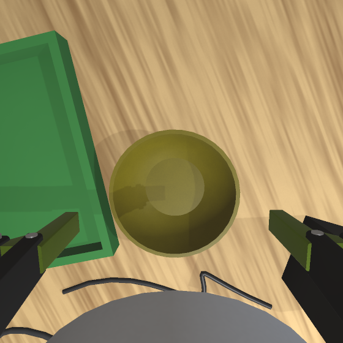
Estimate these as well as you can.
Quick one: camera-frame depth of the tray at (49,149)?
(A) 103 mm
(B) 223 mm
(B) 223 mm

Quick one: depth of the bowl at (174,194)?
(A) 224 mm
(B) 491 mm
(A) 224 mm

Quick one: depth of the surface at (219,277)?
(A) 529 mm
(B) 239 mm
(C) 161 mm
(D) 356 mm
(B) 239 mm

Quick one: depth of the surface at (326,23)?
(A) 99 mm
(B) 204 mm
(B) 204 mm

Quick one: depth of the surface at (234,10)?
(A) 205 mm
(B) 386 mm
(A) 205 mm

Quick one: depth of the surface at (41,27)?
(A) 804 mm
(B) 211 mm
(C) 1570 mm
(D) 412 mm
(B) 211 mm

